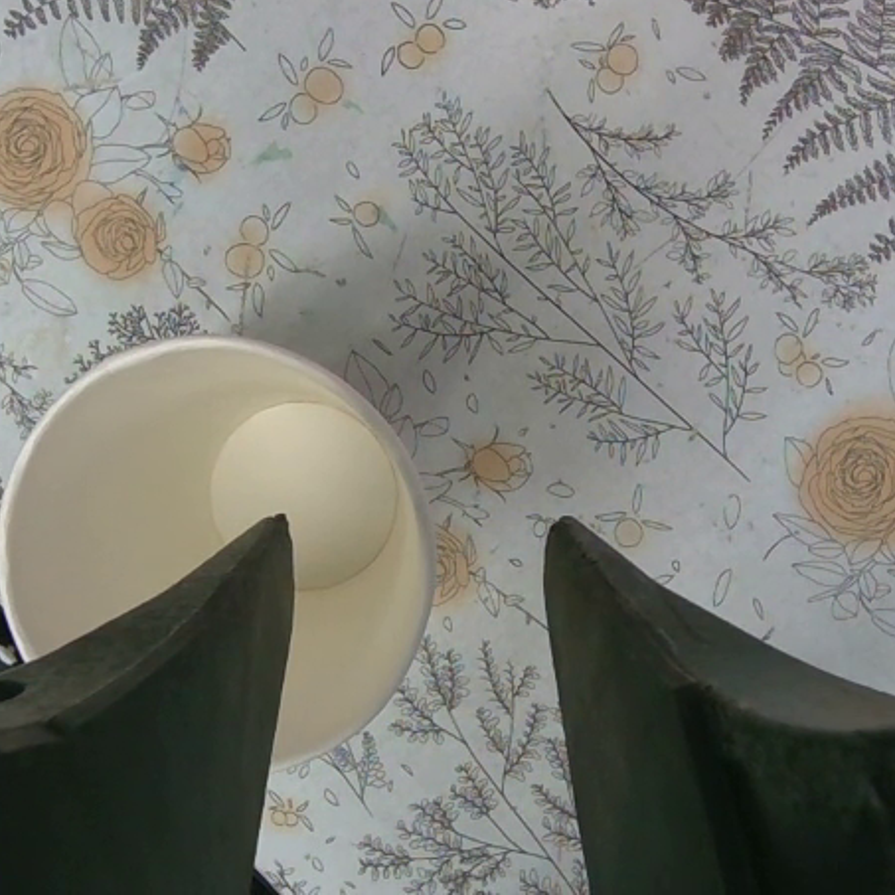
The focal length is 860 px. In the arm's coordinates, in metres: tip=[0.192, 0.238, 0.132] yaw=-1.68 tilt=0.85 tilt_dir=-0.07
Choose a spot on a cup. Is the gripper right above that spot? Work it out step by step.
Cup: at (107, 520)
Going straight down, the gripper lands at: (442, 478)
Gap right in the picture: about -0.075 m
Gap up in the picture: about -0.003 m
Picture right, in the arm's axes = (cos(yaw), sin(yaw)) = (cos(-1.68), sin(-1.68)) = (-0.109, -0.994)
Picture up, in the arm's axes = (-sin(yaw), cos(yaw)) = (0.994, -0.109)
Move = gap right * picture right + gap up * picture up = -0.075 * (-0.109, -0.994) + (-0.003) * (0.994, -0.109) = (0.005, 0.075) m
Goal = tip + move = (0.192, 0.238) + (0.005, 0.075) = (0.197, 0.313) m
Length of the move = sqrt(0.005^2 + 0.075^2) = 0.075 m
Lined up (within 0.02 m)? 0.075 >= 0.02, so no
